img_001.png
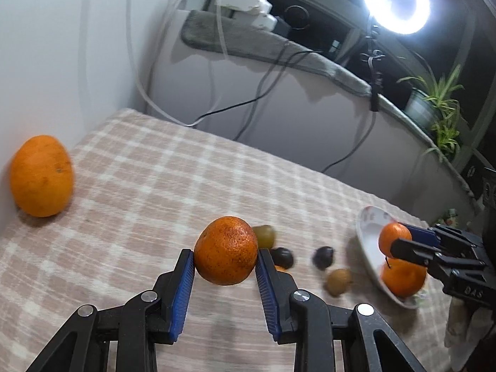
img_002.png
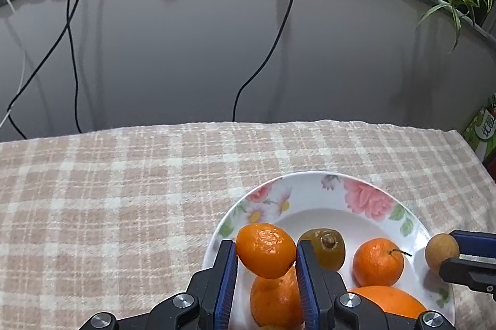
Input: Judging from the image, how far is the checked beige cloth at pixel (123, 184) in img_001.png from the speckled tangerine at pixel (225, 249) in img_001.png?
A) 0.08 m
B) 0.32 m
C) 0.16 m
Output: C) 0.16 m
